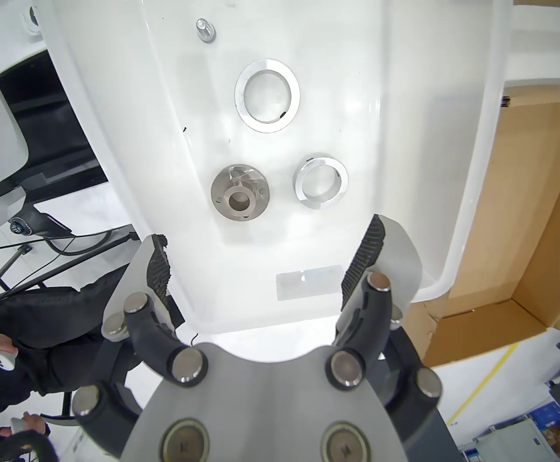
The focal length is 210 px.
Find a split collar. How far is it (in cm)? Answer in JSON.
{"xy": [320, 183], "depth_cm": 20.6}
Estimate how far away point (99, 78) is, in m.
0.16
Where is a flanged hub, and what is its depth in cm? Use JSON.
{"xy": [239, 192], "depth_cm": 19.6}
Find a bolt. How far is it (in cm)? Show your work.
Position in the image: (206, 30)
Opposite edges: (204, 19), (208, 43)
Size in the image = sqrt((208 - 204)^2 + (43 - 19)^2) = 24 px
Physical size: about 1.6 cm
Distance from the camera = focal length * physical size / size in the image = 210 * 1.6 / 24 = 14.0 cm
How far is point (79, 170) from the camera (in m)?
0.54
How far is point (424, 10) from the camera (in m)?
0.14
